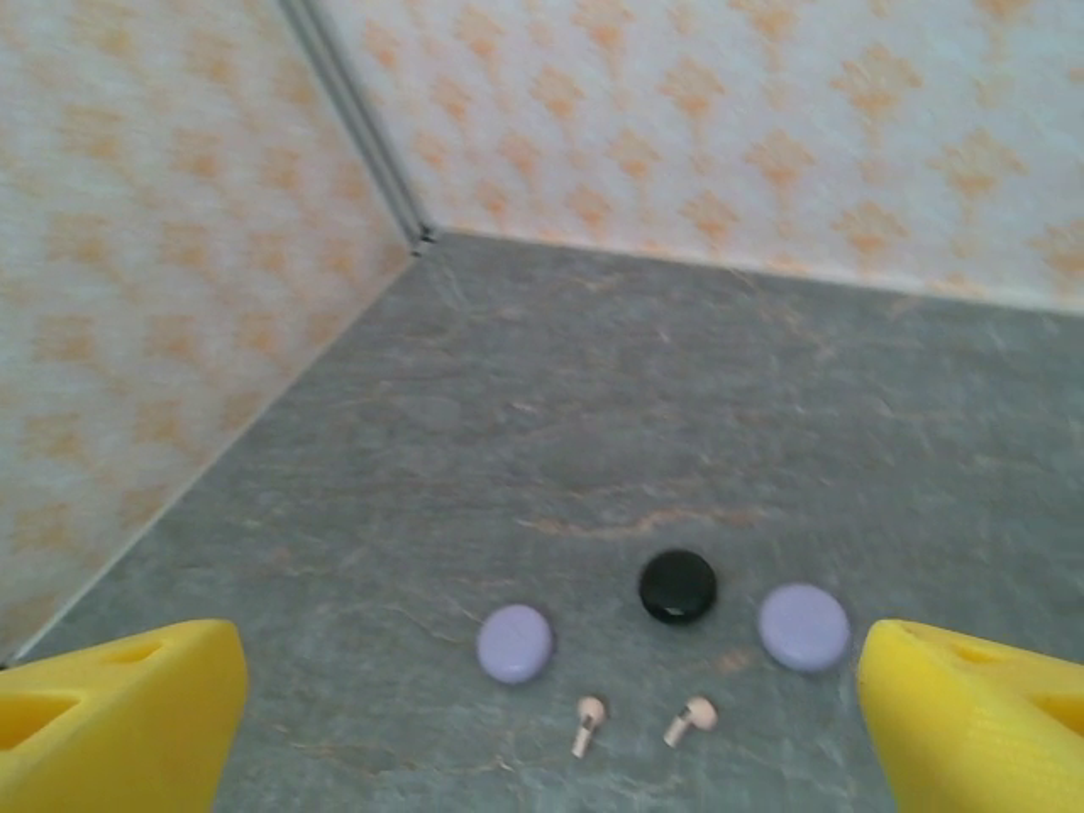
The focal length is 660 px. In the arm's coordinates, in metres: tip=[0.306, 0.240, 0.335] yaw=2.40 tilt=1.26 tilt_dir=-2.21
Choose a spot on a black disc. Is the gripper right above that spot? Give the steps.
Black disc: pixel (680, 585)
Spot straight below the gripper: below the picture
Error right in the picture ≈ -0.010 m
Error up in the picture ≈ 0.171 m
Picture right, in the arm's axes = (cos(yaw), sin(yaw)) = (cos(2.40), sin(2.40)) = (-0.737, 0.675)
Picture up, in the arm's axes = (-sin(yaw), cos(yaw)) = (-0.675, -0.737)
Move = error right × picture right + error up × picture up = -0.010 × (-0.737, 0.675) + 0.171 × (-0.675, -0.737) = (-0.108, -0.133) m
Target = tip + move = (0.306, 0.240) + (-0.108, -0.133) = (0.198, 0.107) m
Length of the move = √((-0.108)² + (-0.133)²) = 0.171 m
Lined up (within 0.02 m)? 0.171 ≥ 0.02, so no
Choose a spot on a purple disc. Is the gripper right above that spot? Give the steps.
Purple disc: pixel (803, 625)
Spot straight below the gripper: below the picture
Error right in the picture ≈ 0.055 m
Error up in the picture ≈ 0.135 m
Picture right, in the arm's axes = (cos(yaw), sin(yaw)) = (cos(2.40), sin(2.40)) = (-0.737, 0.675)
Picture up, in the arm's axes = (-sin(yaw), cos(yaw)) = (-0.675, -0.737)
Move = error right × picture right + error up × picture up = 0.055 × (-0.737, 0.675) + 0.135 × (-0.675, -0.737) = (-0.132, -0.062) m
Target = tip + move = (0.306, 0.240) + (-0.132, -0.062) = (0.174, 0.178) m
Length of the move = √((-0.132)² + (-0.062)²) = 0.146 m
Lined up (within 0.02 m)? 0.146 ≥ 0.02, so no
